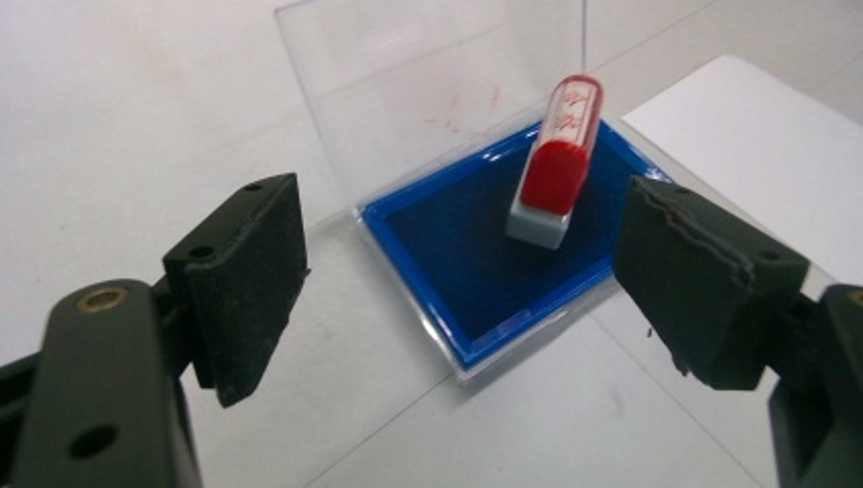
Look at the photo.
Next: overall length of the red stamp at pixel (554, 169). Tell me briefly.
I'd guess 6.7 centimetres.

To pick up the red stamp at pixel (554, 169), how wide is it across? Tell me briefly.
Looks like 2.0 centimetres.

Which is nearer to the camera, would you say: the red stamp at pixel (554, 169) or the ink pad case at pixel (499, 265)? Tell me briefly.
The red stamp, it seems.

